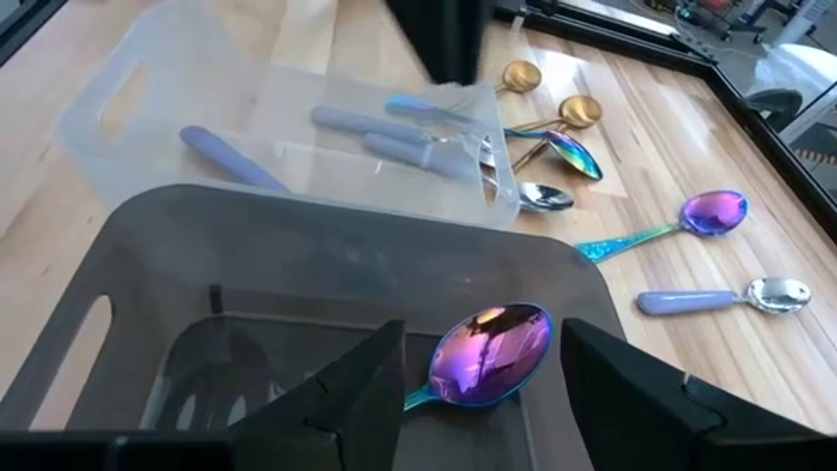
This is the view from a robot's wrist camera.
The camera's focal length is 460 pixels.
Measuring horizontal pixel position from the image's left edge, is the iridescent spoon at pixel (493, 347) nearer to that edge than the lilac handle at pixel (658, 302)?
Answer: Yes
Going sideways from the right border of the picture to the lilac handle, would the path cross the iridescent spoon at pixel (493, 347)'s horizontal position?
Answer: No
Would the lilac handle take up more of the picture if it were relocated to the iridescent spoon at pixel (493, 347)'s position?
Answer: Yes
